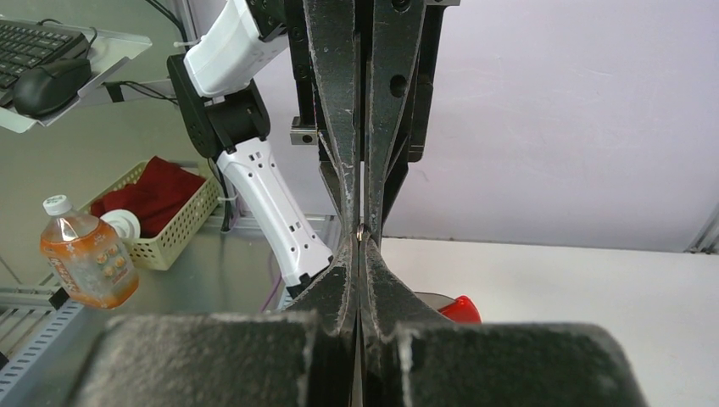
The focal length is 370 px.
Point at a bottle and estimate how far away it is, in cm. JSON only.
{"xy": [83, 249], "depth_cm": 53.6}
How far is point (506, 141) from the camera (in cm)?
69.4
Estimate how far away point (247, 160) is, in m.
0.459
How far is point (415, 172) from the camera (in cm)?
75.1
